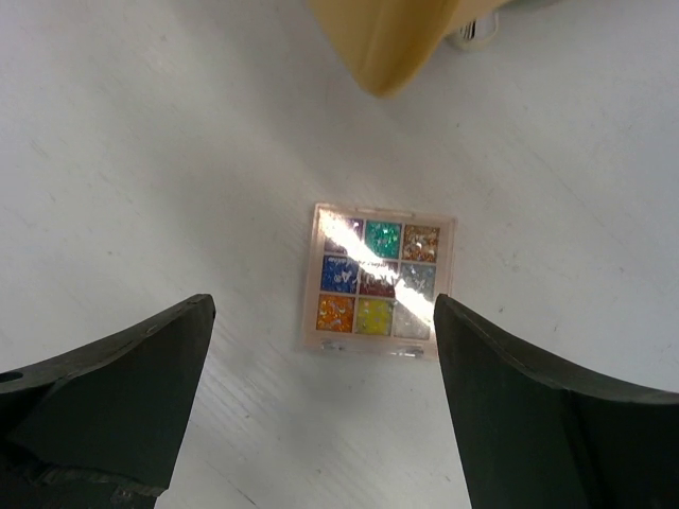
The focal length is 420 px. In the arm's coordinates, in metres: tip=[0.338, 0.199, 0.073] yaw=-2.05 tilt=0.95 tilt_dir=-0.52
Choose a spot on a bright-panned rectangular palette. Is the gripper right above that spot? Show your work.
Bright-panned rectangular palette: pixel (380, 264)
Spot straight below the gripper: (319, 301)
Error right in the picture ≈ 0.031 m
Error up in the picture ≈ 0.018 m
Picture right, in the arm's axes = (cos(yaw), sin(yaw)) = (cos(-2.05), sin(-2.05)) = (-0.461, -0.887)
Picture up, in the arm's axes = (-sin(yaw), cos(yaw)) = (0.887, -0.461)
Move = error right * picture right + error up * picture up = 0.031 * (-0.461, -0.887) + 0.018 * (0.887, -0.461) = (0.002, -0.036) m
New position = tip + move = (0.338, 0.199) + (0.002, -0.036) = (0.340, 0.163) m
Distance to move = sqrt(0.002^2 + (-0.036)^2) = 0.036 m
Lined up (within 0.02 m)? 0.036 >= 0.02, so no
